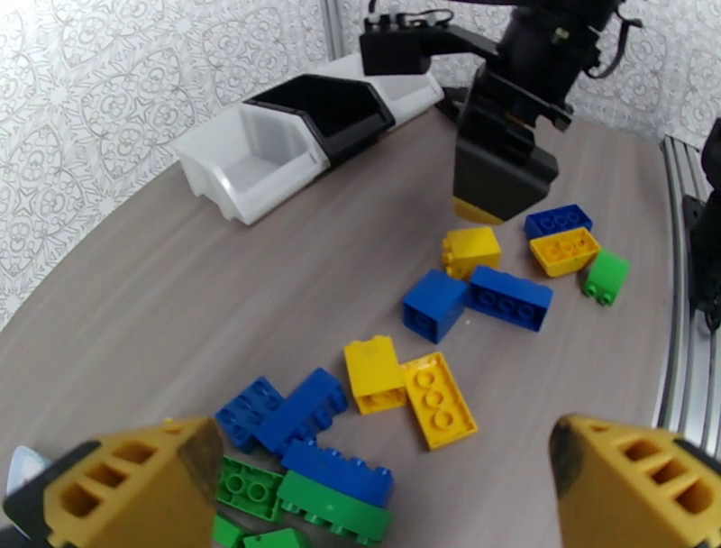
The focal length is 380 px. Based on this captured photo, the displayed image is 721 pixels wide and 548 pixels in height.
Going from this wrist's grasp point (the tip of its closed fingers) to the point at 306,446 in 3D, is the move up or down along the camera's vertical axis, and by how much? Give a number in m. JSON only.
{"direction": "down", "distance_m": 0.059}

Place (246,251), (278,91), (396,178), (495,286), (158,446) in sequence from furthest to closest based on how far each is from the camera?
1. (278,91)
2. (396,178)
3. (246,251)
4. (495,286)
5. (158,446)

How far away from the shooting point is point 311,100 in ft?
1.765

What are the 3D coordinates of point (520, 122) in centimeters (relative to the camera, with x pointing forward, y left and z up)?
(19.2, -8.1, 7.9)

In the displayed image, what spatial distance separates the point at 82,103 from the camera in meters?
0.376

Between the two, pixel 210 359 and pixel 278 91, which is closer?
pixel 210 359

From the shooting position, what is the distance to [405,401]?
240 millimetres

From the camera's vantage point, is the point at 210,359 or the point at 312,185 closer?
the point at 210,359

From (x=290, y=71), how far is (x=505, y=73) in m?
0.649

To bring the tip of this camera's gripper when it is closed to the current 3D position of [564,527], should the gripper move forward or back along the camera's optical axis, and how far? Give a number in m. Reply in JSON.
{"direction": "back", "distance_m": 0.019}

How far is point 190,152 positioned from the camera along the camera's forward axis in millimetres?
381

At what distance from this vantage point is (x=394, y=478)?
0.207m

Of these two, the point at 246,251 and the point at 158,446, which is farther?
the point at 246,251

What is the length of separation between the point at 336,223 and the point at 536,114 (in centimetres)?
23.8

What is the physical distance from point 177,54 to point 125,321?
447 mm

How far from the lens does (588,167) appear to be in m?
0.417

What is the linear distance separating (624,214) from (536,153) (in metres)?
0.244

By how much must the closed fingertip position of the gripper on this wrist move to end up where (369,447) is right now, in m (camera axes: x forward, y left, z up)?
(0.133, 0.008, -0.072)

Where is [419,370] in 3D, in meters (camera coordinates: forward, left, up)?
(0.251, -0.029, -0.075)

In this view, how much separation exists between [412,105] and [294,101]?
18.1 centimetres

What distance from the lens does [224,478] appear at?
194 millimetres

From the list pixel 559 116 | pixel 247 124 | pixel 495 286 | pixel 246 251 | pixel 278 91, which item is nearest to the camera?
pixel 559 116

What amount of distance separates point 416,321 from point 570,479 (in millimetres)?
202

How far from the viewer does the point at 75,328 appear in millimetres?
312

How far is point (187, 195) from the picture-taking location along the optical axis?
0.462 m

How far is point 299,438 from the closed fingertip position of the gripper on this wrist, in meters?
0.144

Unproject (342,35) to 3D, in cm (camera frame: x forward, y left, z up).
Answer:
(75.2, 8.1, 52.2)
